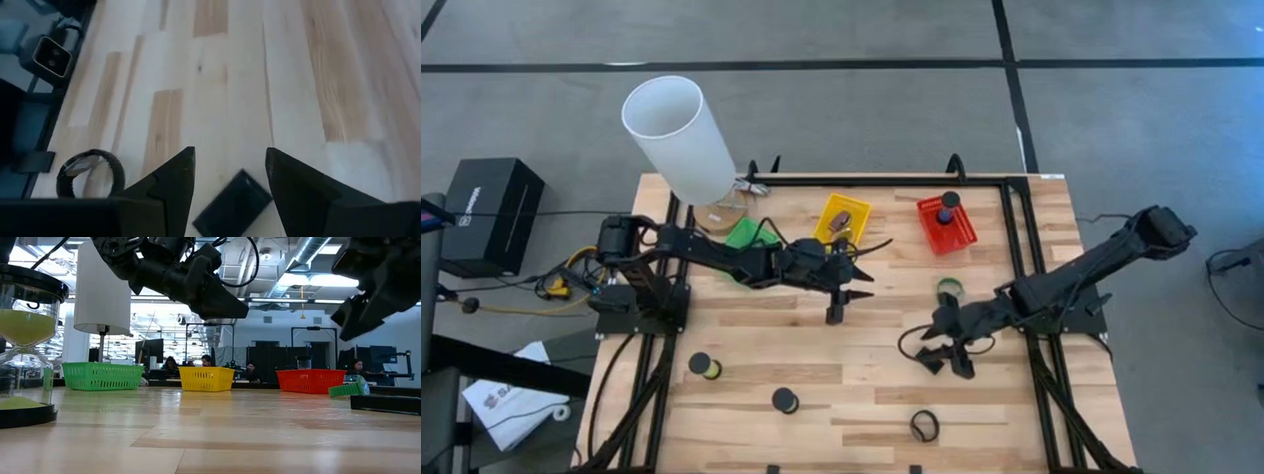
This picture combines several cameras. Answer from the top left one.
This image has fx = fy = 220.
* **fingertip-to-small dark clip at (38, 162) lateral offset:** 9 inches left
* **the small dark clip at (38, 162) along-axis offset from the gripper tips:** 5 inches
